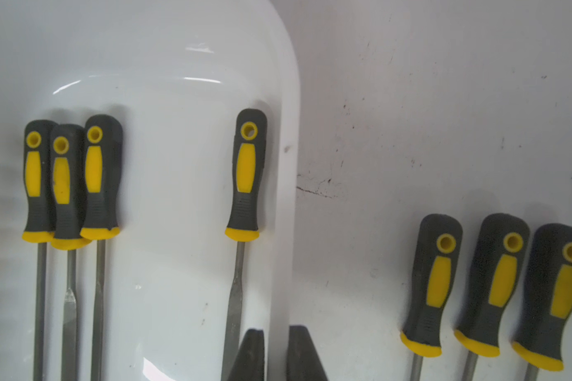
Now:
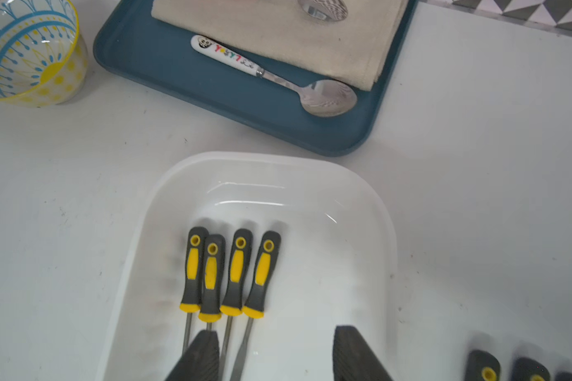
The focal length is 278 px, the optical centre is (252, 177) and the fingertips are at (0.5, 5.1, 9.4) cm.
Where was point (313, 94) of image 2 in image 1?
out of view
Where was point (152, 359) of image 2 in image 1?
out of view
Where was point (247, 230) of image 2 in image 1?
[105, 116]
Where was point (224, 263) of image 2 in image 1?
[81, 164]
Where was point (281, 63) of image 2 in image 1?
out of view
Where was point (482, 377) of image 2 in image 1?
[437, 248]
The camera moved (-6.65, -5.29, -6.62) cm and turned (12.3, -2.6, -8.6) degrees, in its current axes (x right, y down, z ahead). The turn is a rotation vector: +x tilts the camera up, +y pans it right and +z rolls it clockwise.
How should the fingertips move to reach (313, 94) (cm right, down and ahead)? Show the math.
Same point in image 1: out of view, so can't triangulate
Depth: about 26.5 cm
Right of the camera: about 5.8 cm
Down from the camera: about -7.4 cm
From the fingertips = (right, down, depth) - fingertips = (5.8, -7.4, 26.5) - (0.5, 5.1, 9.4) = (5.3, -12.5, 17.1) cm
Between the fingers? no
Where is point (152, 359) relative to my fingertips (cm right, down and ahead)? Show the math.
Same point in image 1: out of view, so can't triangulate
Depth: about 20.9 cm
Right of the camera: about -7.6 cm
Down from the camera: about 12.8 cm
From the fingertips = (right, down, depth) - fingertips = (-7.6, 12.8, 20.9) - (0.5, 5.1, 9.4) = (-8.1, 7.7, 11.5) cm
Between the fingers? no
